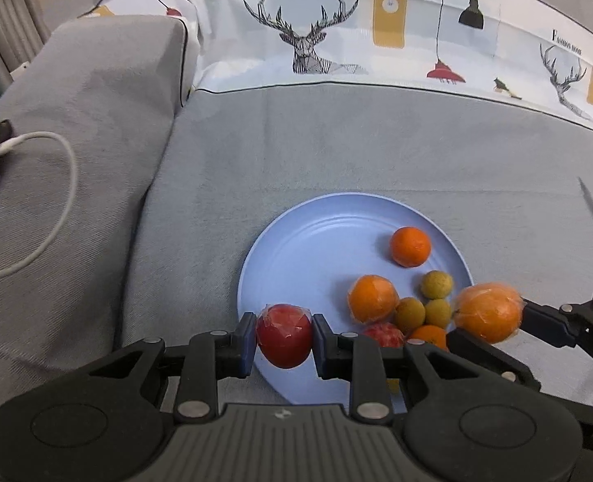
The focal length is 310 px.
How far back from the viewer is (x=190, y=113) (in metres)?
0.373

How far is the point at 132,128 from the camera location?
0.240m

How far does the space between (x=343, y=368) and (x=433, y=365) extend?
0.100 feet

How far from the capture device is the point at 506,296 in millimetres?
129

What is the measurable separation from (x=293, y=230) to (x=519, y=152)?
0.375 meters

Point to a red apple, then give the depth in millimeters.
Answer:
[285, 336], 127 millimeters

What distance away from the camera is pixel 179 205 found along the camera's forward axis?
288mm

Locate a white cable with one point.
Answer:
(73, 177)

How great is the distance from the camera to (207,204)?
0.298 metres

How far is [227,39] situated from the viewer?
1.401 feet

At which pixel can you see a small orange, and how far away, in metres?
(410, 246), 0.243 metres

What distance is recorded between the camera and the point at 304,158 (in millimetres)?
336

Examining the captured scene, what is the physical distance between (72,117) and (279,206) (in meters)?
0.209

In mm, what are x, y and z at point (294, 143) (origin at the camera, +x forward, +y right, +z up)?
(349, -2, 115)

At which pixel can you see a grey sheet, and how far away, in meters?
(376, 145), 0.351 meters

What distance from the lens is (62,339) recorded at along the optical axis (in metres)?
0.135

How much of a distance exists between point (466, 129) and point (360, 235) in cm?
27.0

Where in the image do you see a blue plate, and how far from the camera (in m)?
(294, 235), 0.266 m

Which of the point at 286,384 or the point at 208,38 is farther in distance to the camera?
the point at 208,38

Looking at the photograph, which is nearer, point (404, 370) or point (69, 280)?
point (404, 370)

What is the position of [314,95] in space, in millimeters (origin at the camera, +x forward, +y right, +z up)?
(403, 27, 209)

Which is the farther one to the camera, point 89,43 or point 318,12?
point 318,12
